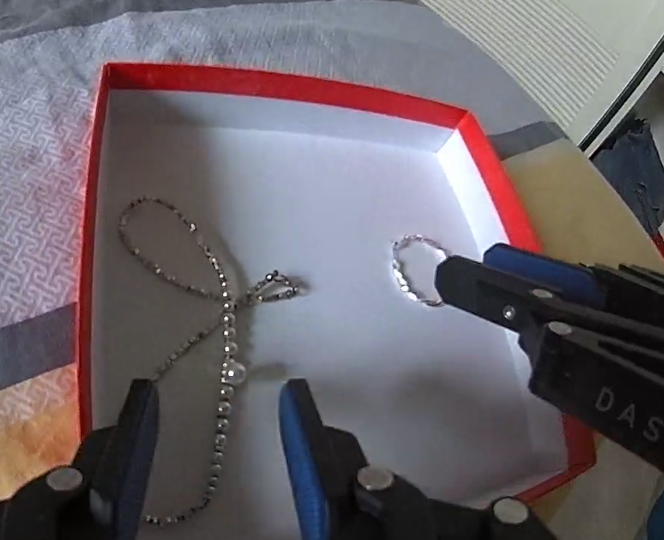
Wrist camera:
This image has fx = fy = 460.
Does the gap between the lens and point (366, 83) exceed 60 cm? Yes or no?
no

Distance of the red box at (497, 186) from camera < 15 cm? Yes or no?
no

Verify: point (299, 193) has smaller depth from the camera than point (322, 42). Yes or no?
yes

